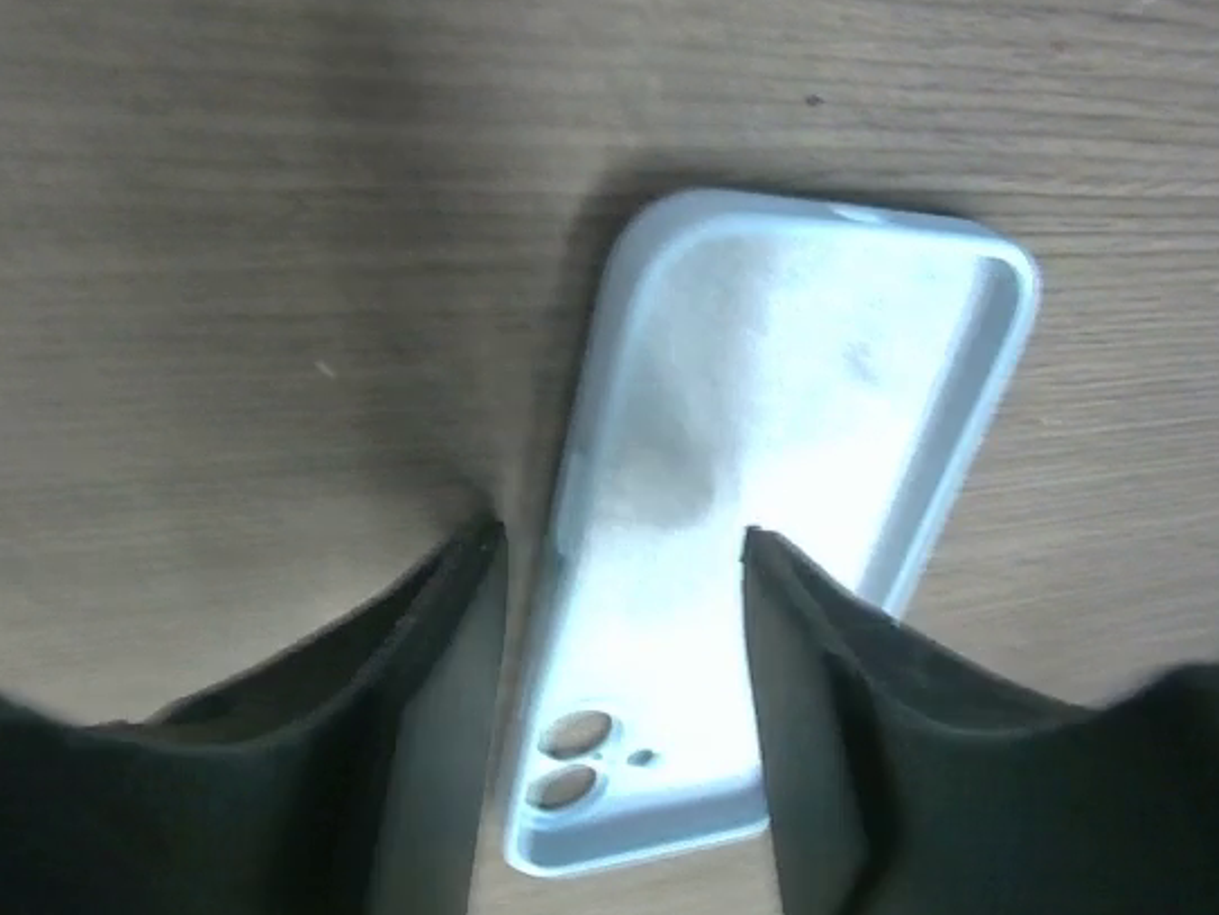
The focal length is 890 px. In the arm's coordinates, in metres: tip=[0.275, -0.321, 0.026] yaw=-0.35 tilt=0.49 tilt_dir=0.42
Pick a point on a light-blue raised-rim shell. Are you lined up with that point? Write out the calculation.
Light-blue raised-rim shell: pixel (786, 381)
Going straight down, the gripper lands at: (606, 525)
Offset right in the image ≈ 0.030 m
Offset up in the image ≈ 0.025 m
Image right, in the arm's axes = (cos(yaw), sin(yaw)) = (cos(-0.35), sin(-0.35)) = (0.939, -0.343)
Image up, in the arm's axes = (-sin(yaw), cos(yaw)) = (0.343, 0.939)
Move = offset right × image right + offset up × image up = 0.030 × (0.939, -0.343) + 0.025 × (0.343, 0.939) = (0.037, 0.013) m
New position = tip + move = (0.275, -0.321) + (0.037, 0.013) = (0.312, -0.308) m
Length of the move = √(0.037² + 0.013²) = 0.039 m
Lined up (within 0.02 m)? 0.039 ≥ 0.02, so no
